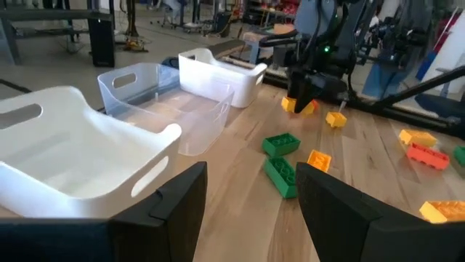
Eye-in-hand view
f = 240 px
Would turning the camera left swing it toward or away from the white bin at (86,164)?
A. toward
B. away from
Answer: A.
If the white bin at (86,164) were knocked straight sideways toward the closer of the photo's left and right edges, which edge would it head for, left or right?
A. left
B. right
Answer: A.
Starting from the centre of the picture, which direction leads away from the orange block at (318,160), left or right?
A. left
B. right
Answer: A.
